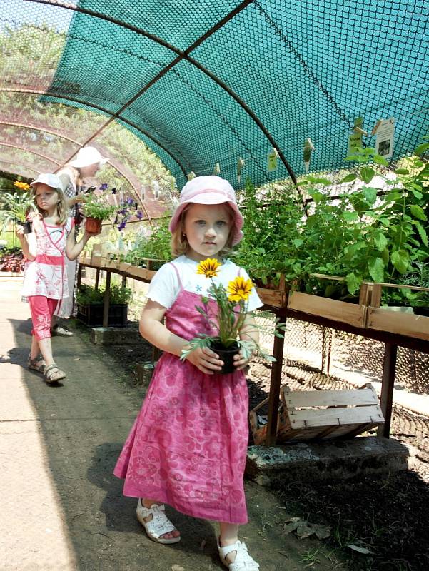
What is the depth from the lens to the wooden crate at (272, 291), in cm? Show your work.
Opposite edges: (257, 291), (289, 291)
Real size across the line of sight ≈ 16.6 cm
Size in the image = 289 - 257 = 32 px
Focal length ≈ 530 px
Depth = focal length * real size / size in the image = 530 * 16.6 / 32 = 274.9 cm
